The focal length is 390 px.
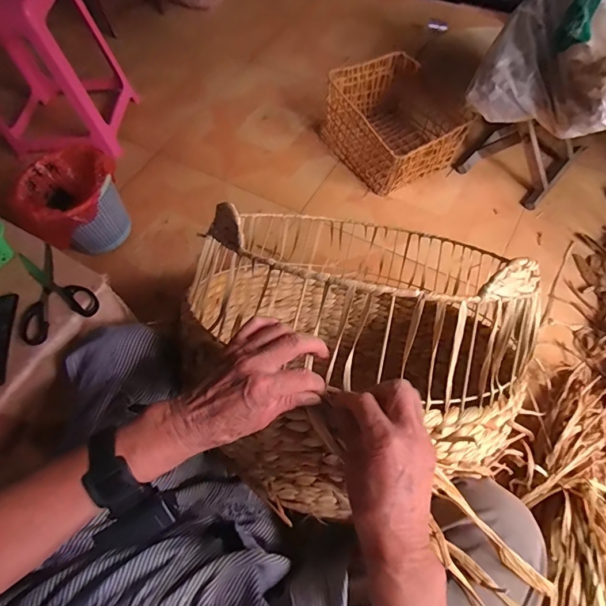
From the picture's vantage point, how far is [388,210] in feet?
3.939

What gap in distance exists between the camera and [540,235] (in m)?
1.118

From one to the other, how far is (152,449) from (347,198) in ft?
3.361

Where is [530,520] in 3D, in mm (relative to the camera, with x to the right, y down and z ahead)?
(248, 237, 417)

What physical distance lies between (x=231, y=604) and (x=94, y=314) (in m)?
0.443

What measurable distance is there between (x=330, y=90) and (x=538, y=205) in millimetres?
716

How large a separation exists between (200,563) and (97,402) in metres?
0.219

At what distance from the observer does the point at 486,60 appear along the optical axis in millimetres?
949

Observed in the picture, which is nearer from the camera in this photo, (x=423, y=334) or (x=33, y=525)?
(x=33, y=525)

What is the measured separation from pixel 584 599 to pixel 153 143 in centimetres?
162.1

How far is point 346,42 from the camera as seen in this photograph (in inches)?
61.95

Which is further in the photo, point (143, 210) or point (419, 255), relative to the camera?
point (143, 210)

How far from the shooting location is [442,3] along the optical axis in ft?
5.151

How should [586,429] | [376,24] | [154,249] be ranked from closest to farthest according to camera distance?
1. [586,429]
2. [154,249]
3. [376,24]

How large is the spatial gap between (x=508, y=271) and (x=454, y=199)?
35.38 inches

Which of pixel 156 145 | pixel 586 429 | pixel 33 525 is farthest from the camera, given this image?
pixel 156 145

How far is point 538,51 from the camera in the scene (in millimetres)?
888

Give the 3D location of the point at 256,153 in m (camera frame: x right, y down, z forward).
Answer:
(-0.159, -0.508, 1.326)

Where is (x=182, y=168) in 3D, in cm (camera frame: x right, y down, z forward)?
(-41.0, -45.5, 131.9)

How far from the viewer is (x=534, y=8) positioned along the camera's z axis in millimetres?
945

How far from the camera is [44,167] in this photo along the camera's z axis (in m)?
1.065

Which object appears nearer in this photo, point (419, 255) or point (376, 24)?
point (419, 255)

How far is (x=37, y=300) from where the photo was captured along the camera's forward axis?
606 mm
